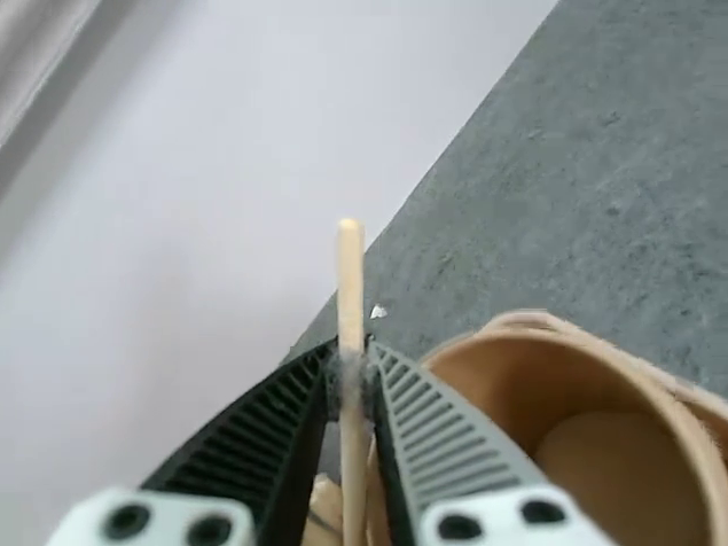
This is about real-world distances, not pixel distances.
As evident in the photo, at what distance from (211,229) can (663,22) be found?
1.064 ft

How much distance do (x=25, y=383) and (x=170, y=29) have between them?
0.27m

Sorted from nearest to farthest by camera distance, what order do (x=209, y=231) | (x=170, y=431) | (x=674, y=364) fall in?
(x=674, y=364)
(x=209, y=231)
(x=170, y=431)

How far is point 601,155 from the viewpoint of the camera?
0.979 feet

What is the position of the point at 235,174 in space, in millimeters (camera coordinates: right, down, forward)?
(-95, -73, 384)

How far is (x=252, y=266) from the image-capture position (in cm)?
42.4

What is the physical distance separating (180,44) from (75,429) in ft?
1.00

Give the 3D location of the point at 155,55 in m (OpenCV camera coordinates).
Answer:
(-0.129, -0.135, 0.322)

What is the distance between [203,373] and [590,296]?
0.32 meters

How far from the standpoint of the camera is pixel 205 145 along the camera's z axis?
36.3 cm

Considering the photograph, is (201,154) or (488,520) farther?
(201,154)

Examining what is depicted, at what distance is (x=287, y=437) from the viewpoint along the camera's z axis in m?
0.10

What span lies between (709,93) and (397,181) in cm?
22.4

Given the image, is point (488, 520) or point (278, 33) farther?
point (278, 33)

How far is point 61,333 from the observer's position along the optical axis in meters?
0.37

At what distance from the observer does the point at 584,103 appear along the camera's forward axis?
1.038ft

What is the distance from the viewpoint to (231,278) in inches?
16.48

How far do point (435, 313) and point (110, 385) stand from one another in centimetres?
26.5

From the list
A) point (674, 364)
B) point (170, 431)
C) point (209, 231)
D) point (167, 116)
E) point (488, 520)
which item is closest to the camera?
point (488, 520)

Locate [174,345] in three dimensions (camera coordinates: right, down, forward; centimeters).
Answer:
(-15.4, 5.9, 42.1)

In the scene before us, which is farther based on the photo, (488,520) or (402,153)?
(402,153)

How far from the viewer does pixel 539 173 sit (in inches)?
12.54

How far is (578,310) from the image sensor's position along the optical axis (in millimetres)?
279
